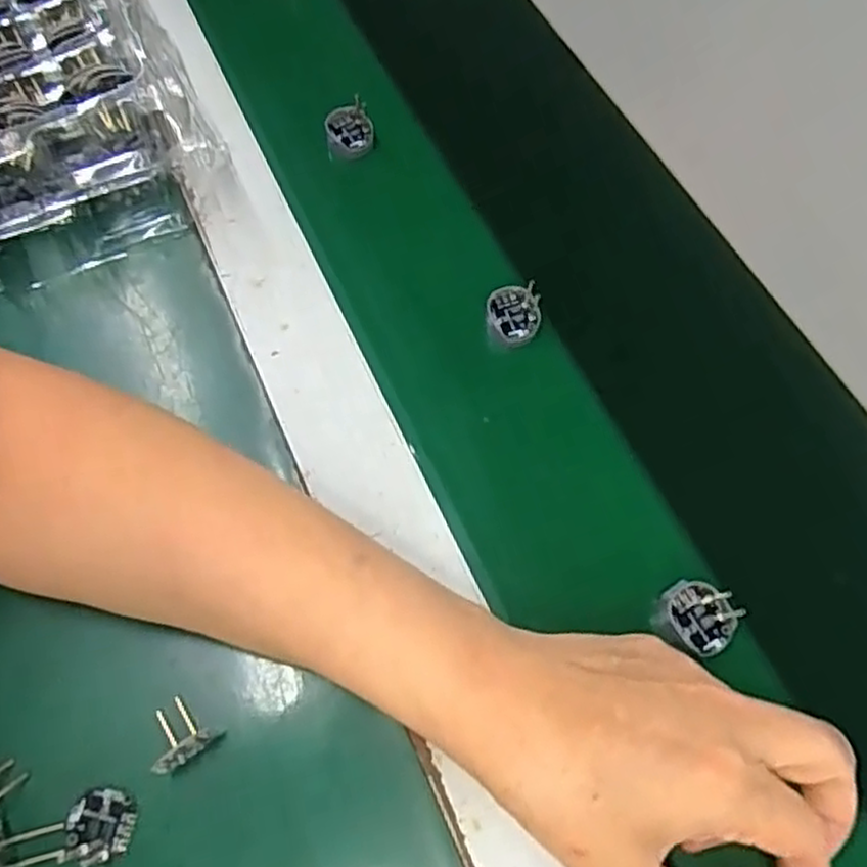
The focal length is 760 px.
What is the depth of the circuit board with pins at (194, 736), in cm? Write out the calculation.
Endpoints: (158, 775), (220, 730)
True span ≈ 2.9 cm
Span in the image = √((220 - 158)² + (775 - 730)²) = 77 px
Distance = focal length × true span / span in the image = 760 × 2.9 / 77 = 28.6 cm
